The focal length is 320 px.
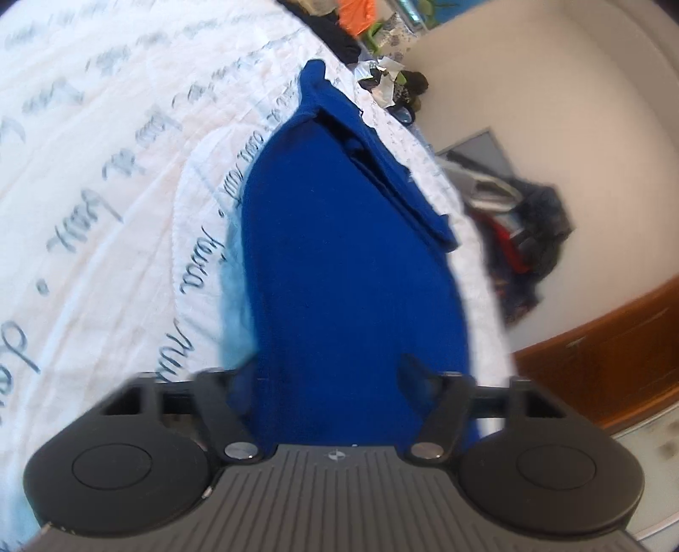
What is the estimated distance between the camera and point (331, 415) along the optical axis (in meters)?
0.163

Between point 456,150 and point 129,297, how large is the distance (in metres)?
2.928

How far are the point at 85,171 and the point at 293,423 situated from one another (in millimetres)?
157

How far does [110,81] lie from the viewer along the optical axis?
12.4 centimetres

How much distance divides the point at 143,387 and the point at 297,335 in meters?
0.107

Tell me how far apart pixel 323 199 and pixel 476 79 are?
315.8cm

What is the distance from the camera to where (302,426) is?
0.147 m

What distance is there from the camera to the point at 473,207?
1781mm

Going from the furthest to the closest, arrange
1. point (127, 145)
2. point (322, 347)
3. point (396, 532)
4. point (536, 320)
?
point (536, 320) → point (322, 347) → point (127, 145) → point (396, 532)

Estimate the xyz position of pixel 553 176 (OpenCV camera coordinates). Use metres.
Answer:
(1.789, -0.888, 2.010)

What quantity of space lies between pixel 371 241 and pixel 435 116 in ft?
9.733

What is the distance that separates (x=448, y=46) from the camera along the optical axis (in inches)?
90.33

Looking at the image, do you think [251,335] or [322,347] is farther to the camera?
[322,347]

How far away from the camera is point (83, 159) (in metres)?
0.104

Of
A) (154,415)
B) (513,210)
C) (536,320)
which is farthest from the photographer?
(536,320)

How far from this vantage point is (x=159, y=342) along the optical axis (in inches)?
4.60

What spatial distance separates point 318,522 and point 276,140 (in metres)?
0.264

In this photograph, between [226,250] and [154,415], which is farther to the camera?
[226,250]

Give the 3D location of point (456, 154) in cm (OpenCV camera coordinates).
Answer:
(98.5, -105.2, 226.0)

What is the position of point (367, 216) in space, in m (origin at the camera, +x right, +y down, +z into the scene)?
(0.035, -0.071, 0.325)

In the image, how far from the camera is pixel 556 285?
79.37 inches

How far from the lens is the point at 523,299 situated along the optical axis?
1.917 m

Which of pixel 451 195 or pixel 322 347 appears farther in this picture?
pixel 451 195
